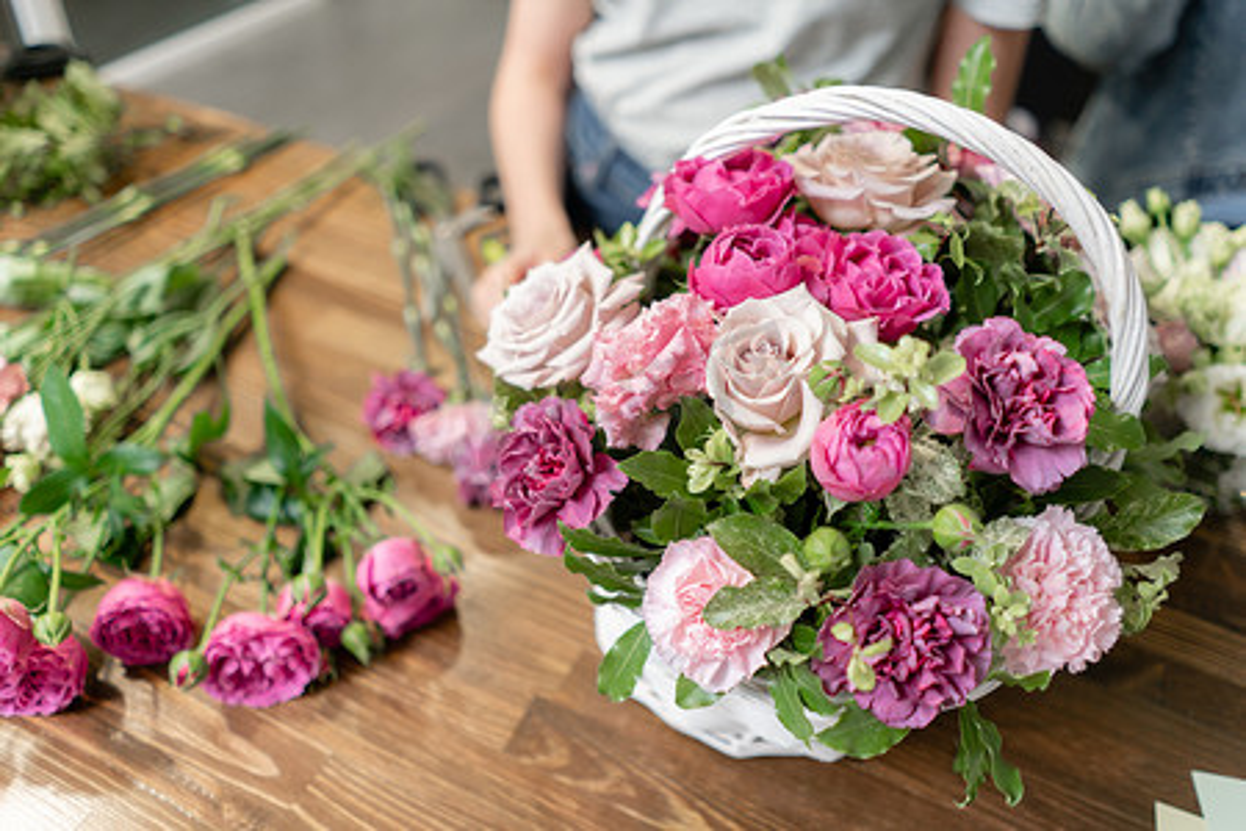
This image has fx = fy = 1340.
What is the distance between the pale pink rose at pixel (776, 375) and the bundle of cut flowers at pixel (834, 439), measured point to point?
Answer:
It's about 3.6 cm.
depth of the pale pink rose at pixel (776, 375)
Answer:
Roughly 53.6 cm from the viewpoint.
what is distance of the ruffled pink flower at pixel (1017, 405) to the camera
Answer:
It's about 53.5 cm away.
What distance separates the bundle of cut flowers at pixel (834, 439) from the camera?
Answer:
I'd estimate 52.0 cm.
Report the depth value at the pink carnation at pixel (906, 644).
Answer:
Maybe 53.3 cm.
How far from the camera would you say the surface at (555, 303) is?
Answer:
The camera is 61.1 cm from the surface at (555, 303).
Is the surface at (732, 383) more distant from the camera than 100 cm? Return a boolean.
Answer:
false
